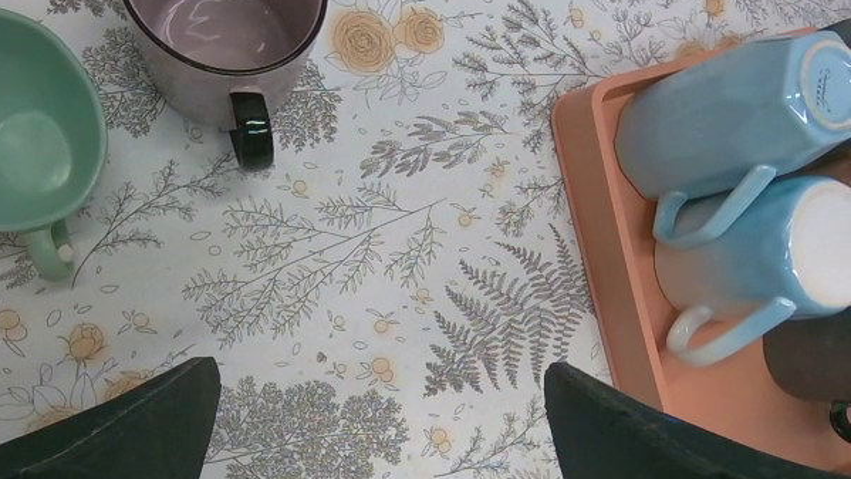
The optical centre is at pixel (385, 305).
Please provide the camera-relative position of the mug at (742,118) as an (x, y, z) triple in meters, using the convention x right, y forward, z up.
(0.192, 0.296, 0.100)

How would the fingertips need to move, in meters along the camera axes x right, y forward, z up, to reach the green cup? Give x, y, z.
(-0.184, 0.132, 0.115)

